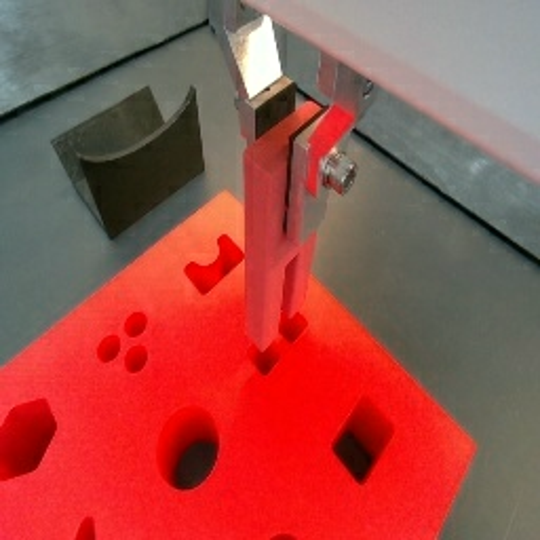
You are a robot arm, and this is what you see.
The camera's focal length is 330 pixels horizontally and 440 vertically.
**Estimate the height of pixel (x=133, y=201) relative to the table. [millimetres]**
19 mm

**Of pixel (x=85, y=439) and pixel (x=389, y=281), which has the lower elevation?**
pixel (x=389, y=281)

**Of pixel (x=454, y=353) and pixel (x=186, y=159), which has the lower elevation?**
pixel (x=454, y=353)

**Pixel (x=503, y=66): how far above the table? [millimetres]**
217 mm

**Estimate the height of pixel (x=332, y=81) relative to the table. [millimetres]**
192 mm

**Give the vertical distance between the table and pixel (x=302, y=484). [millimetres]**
52 mm

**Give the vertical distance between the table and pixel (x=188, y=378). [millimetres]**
52 mm

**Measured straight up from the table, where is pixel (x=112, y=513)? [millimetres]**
53 mm

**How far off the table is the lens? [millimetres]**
246 mm

